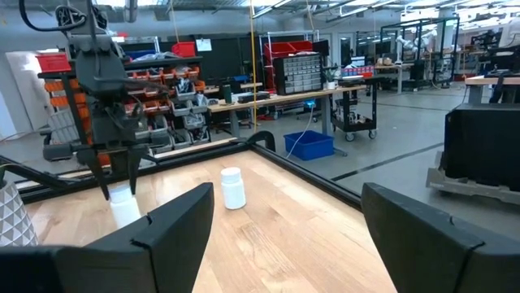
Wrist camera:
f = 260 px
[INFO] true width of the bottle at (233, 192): 4 cm
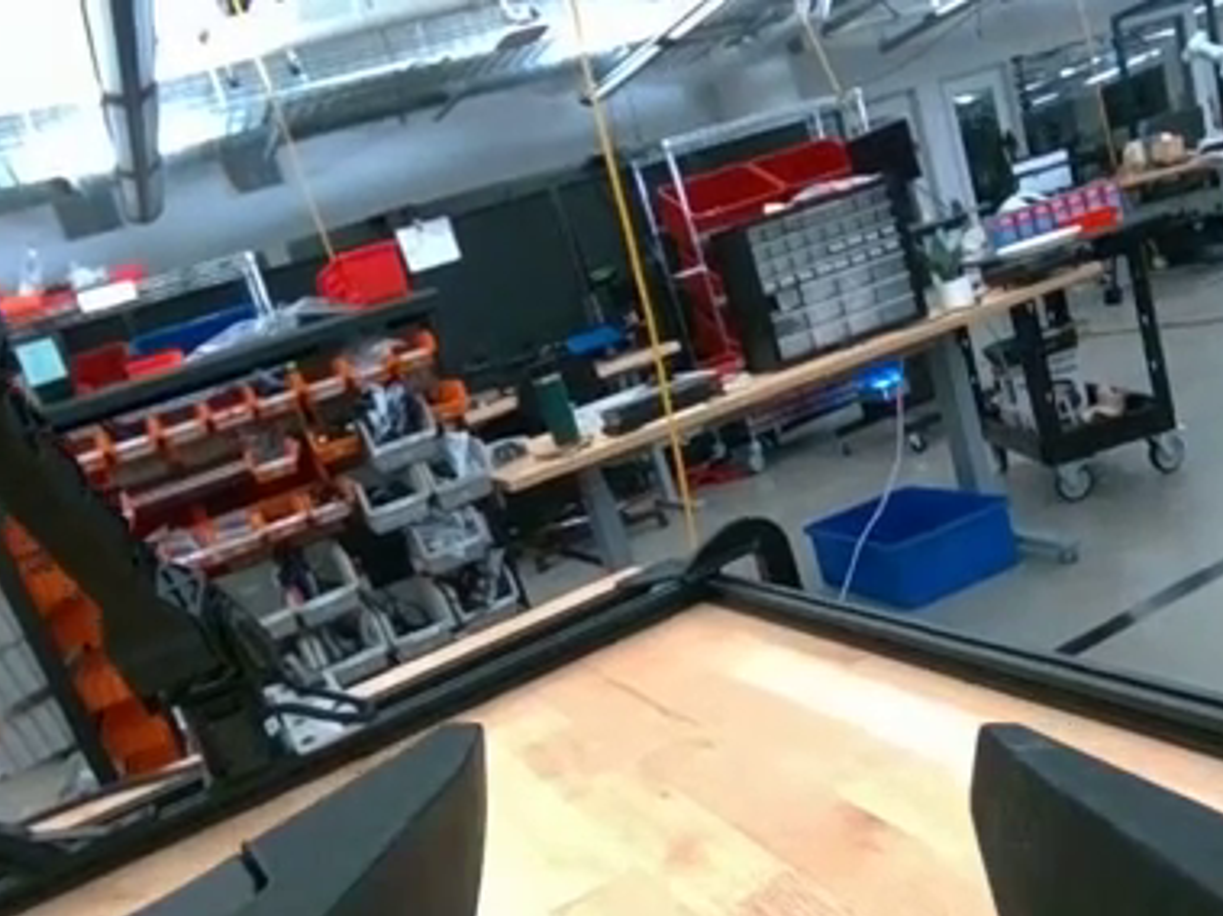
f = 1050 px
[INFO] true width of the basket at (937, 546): 54 cm
